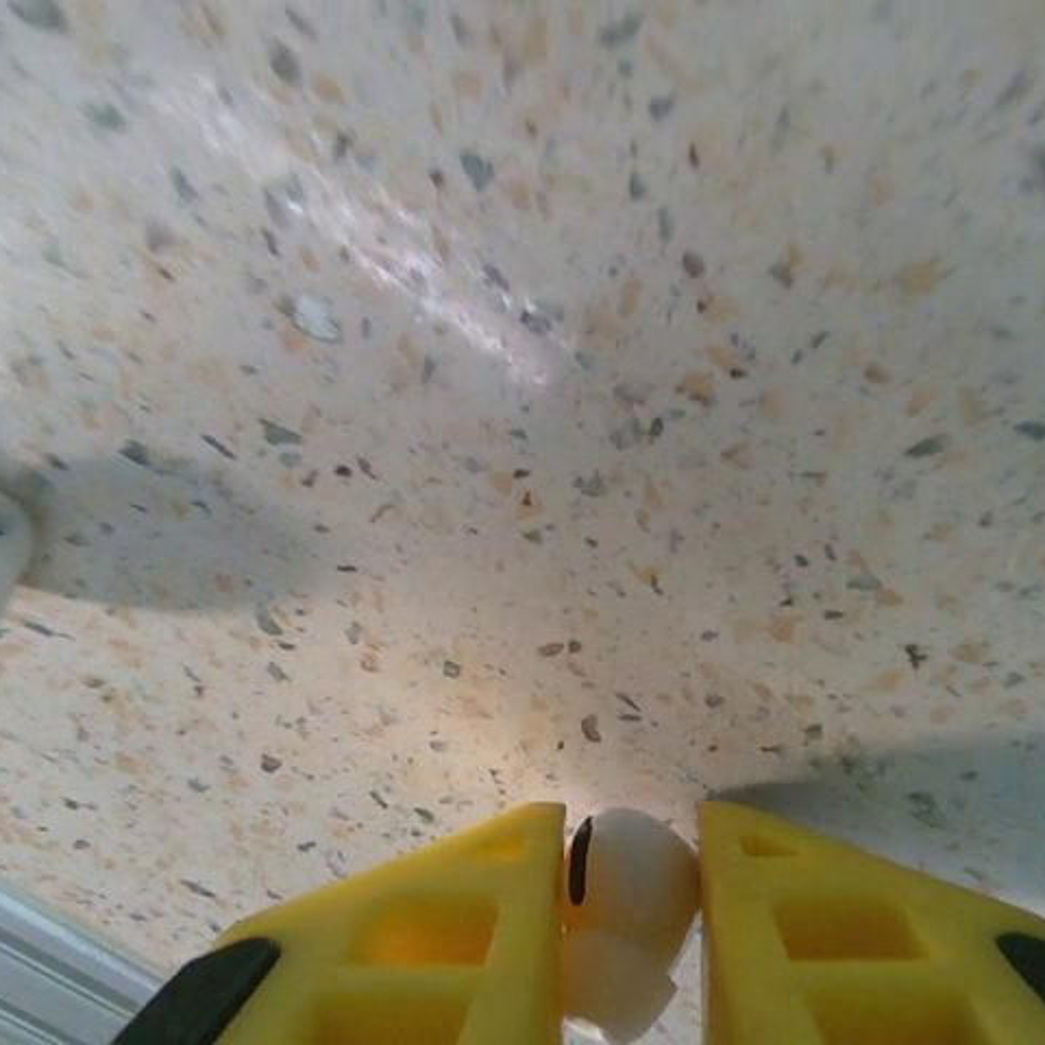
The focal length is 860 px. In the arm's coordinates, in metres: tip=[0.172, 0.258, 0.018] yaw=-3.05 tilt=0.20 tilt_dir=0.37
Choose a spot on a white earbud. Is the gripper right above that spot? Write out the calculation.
White earbud: at (621, 915)
Spot straight below the gripper: (631, 847)
Error right in the image ≈ 0.000 m
Error up in the image ≈ 0.000 m
Image right, in the arm's axes = (cos(yaw), sin(yaw)) = (cos(-3.05), sin(-3.05)) = (-0.996, -0.091)
Image up, in the arm's axes = (-sin(yaw), cos(yaw)) = (0.091, -0.996)
Move = error right * image right + error up * image up = 0.000 * (-0.996, -0.091) + 0.000 * (0.091, -0.996) = (0.000, 0.000) m
New position = tip + move = (0.172, 0.258) + (0.000, 0.000) = (0.172, 0.258) m
Length of the move = sqrt(0.000^2 + 0.000^2) = 0.000 m
Lined up (within 0.02 m)? 0.000 < 0.02, so yes
